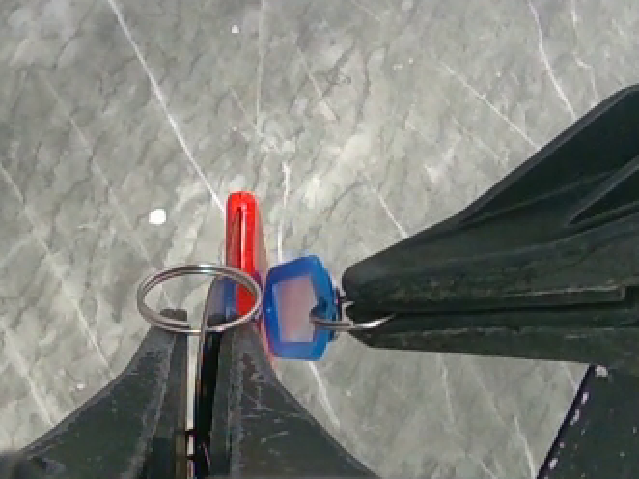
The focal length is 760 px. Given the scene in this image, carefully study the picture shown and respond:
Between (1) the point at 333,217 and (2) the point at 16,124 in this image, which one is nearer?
(2) the point at 16,124

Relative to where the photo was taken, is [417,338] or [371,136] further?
[371,136]

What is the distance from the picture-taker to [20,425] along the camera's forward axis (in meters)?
0.27

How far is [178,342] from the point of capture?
0.12 m

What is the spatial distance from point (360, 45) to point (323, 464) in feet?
1.06

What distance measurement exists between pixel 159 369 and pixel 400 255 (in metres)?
0.05

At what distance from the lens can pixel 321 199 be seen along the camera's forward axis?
0.35 m

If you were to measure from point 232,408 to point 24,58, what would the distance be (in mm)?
250

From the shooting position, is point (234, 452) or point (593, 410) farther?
point (593, 410)

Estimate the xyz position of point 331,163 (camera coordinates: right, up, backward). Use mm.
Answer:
(5, 36, -358)

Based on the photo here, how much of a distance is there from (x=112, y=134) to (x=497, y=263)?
22.1 centimetres

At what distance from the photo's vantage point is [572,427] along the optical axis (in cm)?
39.5

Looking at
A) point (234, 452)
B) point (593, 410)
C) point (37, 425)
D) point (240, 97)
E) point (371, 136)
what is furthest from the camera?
point (593, 410)

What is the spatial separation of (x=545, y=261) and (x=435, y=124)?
0.898 feet

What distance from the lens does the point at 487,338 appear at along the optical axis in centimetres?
13.2

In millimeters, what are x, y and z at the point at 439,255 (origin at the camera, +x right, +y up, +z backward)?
(21, -3, -138)

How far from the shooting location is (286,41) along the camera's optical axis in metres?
0.36

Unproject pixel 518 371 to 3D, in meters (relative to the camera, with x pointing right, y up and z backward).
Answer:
(0.098, -0.066, -0.387)

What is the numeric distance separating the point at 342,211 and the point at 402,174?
40 millimetres

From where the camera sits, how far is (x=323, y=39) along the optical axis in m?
0.37

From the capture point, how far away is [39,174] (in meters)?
0.29

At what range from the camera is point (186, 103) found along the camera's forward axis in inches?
12.95

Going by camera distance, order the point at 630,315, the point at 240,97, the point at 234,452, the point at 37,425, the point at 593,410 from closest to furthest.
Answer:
the point at 234,452 < the point at 630,315 < the point at 37,425 < the point at 240,97 < the point at 593,410
